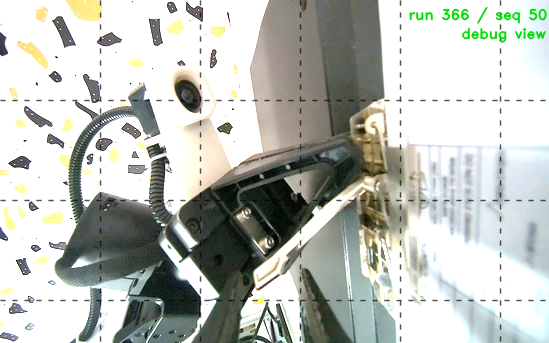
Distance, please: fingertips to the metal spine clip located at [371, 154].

Close to 0.073 m.

